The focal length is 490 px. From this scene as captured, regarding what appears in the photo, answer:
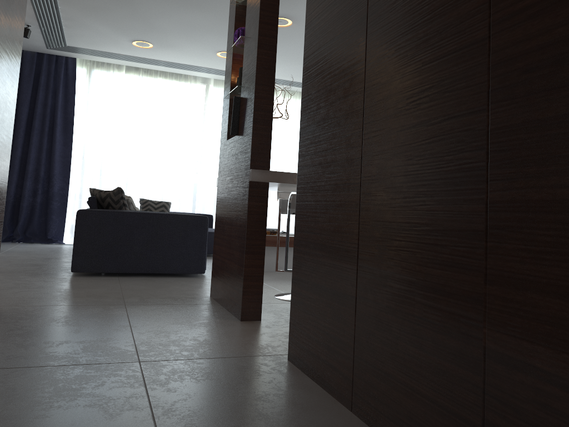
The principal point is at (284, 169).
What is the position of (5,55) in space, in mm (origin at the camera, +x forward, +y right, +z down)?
(2114, -1203, -492)

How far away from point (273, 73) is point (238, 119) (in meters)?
0.38

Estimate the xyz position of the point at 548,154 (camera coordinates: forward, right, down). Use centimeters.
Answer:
(83, 45, -3)

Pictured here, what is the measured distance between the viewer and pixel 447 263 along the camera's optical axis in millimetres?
1043

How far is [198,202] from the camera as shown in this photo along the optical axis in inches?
293

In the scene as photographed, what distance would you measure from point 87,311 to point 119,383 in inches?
43.6

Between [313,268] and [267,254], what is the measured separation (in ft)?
9.98

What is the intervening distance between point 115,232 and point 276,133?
4.34 metres

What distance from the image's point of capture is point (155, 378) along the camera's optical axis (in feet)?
5.07

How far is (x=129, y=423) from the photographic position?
1213mm

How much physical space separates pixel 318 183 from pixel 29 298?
1.95m

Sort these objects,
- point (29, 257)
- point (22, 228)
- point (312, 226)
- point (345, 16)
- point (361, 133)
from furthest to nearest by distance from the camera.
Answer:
point (22, 228) → point (29, 257) → point (312, 226) → point (345, 16) → point (361, 133)

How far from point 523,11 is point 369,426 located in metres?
1.05

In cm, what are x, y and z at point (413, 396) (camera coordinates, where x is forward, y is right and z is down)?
(111, 29, 51)

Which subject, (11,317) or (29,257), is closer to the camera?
(11,317)

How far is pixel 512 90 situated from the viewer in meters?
0.92

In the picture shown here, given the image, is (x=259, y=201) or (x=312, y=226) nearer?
(x=312, y=226)

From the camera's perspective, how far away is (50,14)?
535cm

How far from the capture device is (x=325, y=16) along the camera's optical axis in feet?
5.80

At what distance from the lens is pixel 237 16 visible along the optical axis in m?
3.13

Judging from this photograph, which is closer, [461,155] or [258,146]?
[461,155]

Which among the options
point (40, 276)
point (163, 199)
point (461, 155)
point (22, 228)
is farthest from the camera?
point (163, 199)

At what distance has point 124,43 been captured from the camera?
6.07 meters
